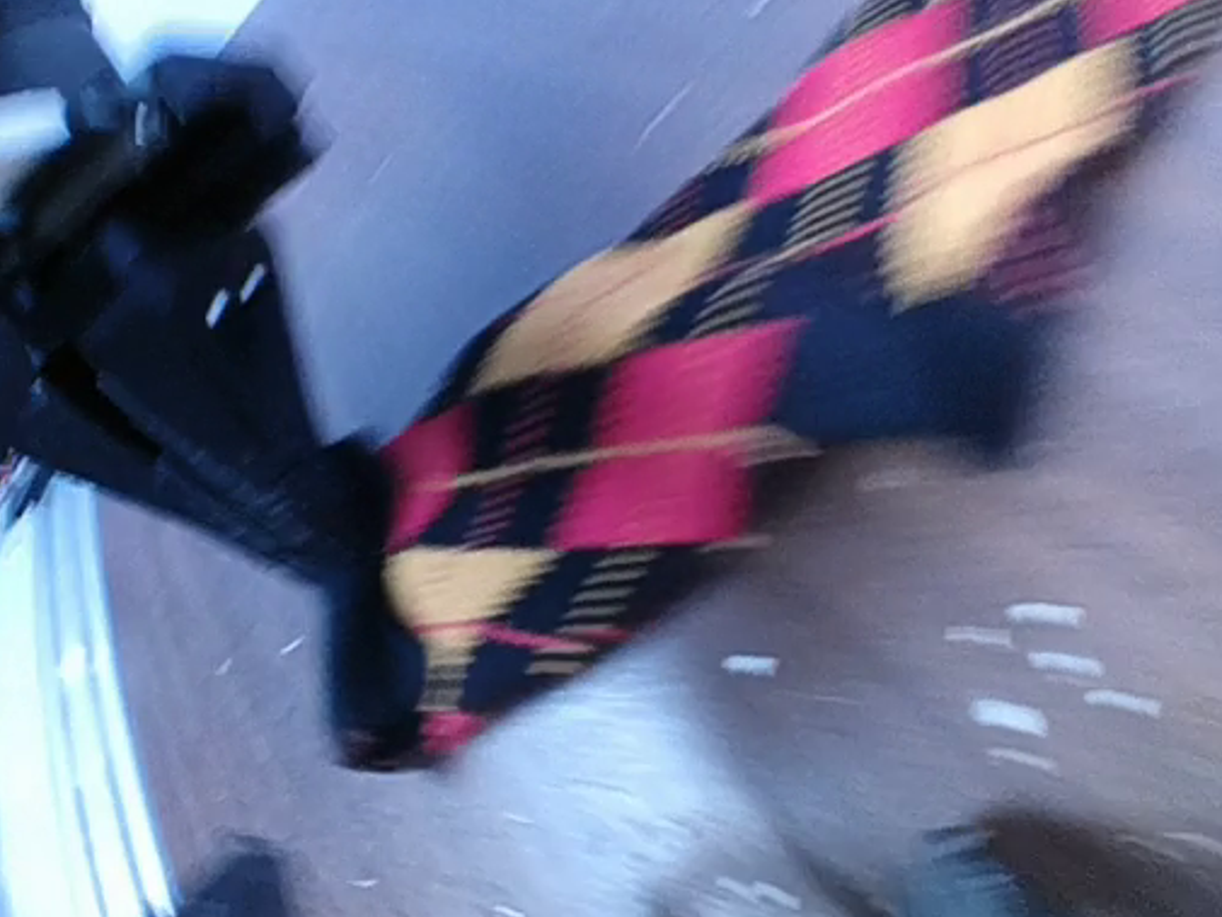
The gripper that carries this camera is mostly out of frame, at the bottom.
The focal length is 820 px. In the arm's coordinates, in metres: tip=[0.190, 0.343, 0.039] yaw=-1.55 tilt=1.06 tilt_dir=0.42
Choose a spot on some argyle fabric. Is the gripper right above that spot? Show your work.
Argyle fabric: pixel (860, 279)
Spot straight below the gripper: (718, 882)
Gap right in the picture: about 0.041 m
Gap up in the picture: about 0.093 m
Picture right, in the arm's axes = (cos(yaw), sin(yaw)) = (cos(-1.55), sin(-1.55)) = (0.021, -1.000)
Picture up, in the arm's axes = (-sin(yaw), cos(yaw)) = (1.000, 0.021)
Move = gap right * picture right + gap up * picture up = 0.041 * (0.021, -1.000) + 0.093 * (1.000, 0.021) = (0.094, -0.039) m
Target = tip + move = (0.190, 0.343) + (0.094, -0.039) = (0.284, 0.304) m
Distance to move = sqrt(0.094^2 + (-0.039)^2) = 0.102 m
Lined up (within 0.02 m)? 0.102 >= 0.02, so no
